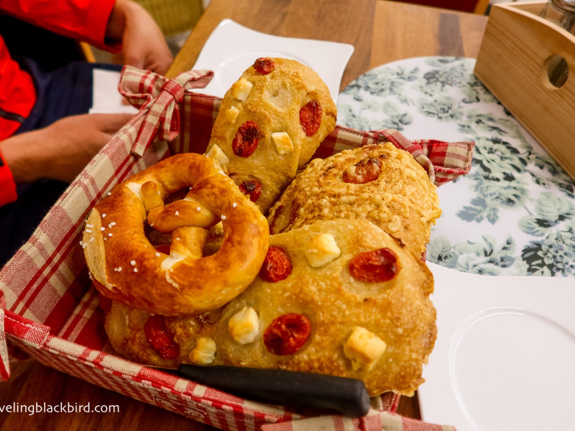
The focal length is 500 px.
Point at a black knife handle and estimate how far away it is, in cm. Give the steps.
Position in the image: (284, 388)
Endpoints: (178, 370), (369, 402)
Size in pixels = sqrt((369 - 178)**2 + (402 - 370)**2) = 194 px
Physical size ~ 10.8 cm
Distance = focal length * physical size / size in pixels = 500 * 10.8 / 194 = 27.8 cm
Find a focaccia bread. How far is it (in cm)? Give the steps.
Position in the image: (314, 312)
Endpoints: (109, 337), (427, 298)
Size in pixels = sqrt((427 - 109)**2 + (337 - 298)**2) = 320 px
Physical size ~ 19.0 cm
Distance = focal length * physical size / size in pixels = 500 * 19.0 / 320 = 29.7 cm
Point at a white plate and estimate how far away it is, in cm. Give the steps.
Position in the image: (256, 45)
Endpoints: (199, 54), (349, 58)
Size in pixels = sqrt((349 - 199)**2 + (58 - 54)**2) = 150 px
Physical size ~ 18.5 cm
Distance = focal length * physical size / size in pixels = 500 * 18.5 / 150 = 61.7 cm
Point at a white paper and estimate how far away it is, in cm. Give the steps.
Position in the image: (108, 94)
Endpoints: (97, 69), (117, 113)
Size in pixels = sqrt((117 - 97)**2 + (113 - 69)**2) = 48 px
Physical size ~ 6.0 cm
Distance = focal length * physical size / size in pixels = 500 * 6.0 / 48 = 62.5 cm
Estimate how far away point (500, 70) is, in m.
0.579
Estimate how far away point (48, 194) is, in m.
0.536
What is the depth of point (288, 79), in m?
0.397
